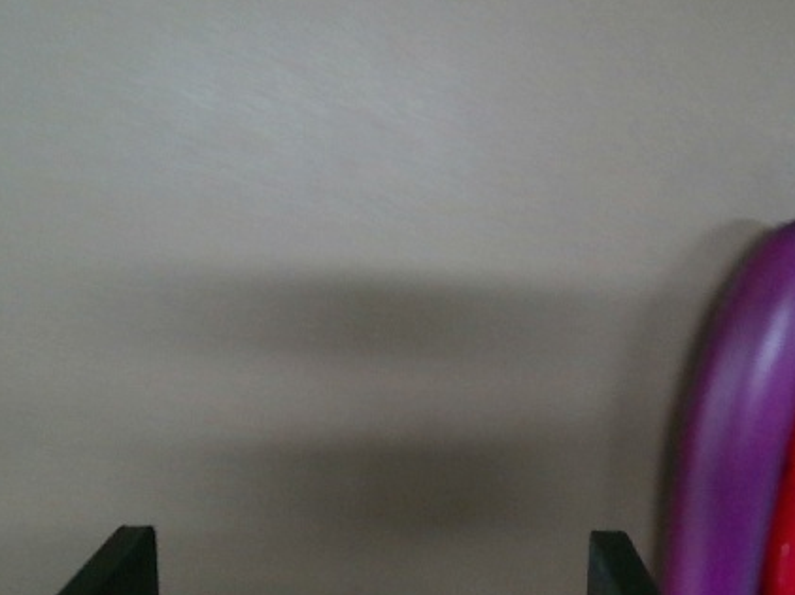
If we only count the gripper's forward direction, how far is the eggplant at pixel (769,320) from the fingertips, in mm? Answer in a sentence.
Along where the gripper points, the separation between its tips and the eggplant at pixel (769,320) is 115 mm.
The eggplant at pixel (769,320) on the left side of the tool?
No
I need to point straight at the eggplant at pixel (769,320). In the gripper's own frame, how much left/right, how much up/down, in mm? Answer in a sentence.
Move the gripper 142 mm to the right and 32 mm up.
